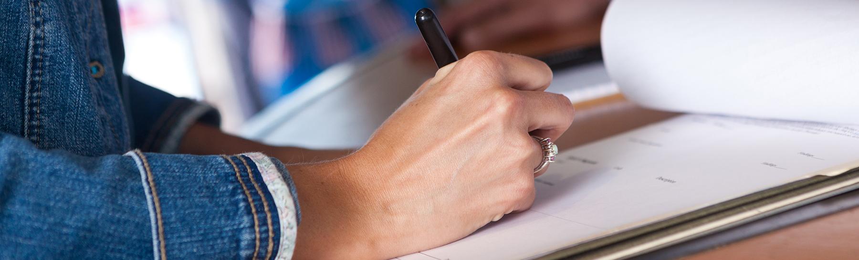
How much distance separates the camera from the black pen?
70.4 centimeters.
